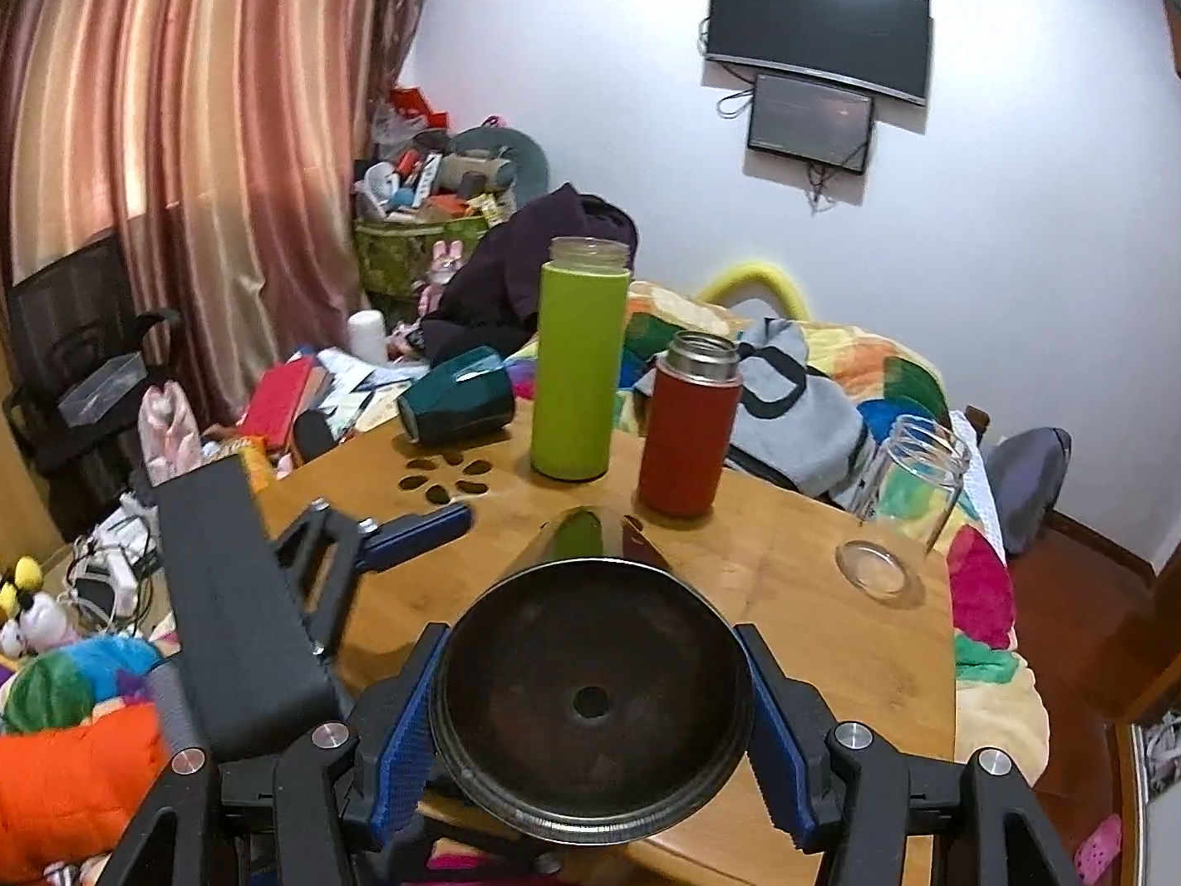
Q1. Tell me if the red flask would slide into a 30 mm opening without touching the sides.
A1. No.

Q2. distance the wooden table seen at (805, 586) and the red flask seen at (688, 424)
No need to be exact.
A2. 138 mm.

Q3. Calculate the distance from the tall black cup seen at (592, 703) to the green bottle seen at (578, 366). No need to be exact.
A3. 282 mm.

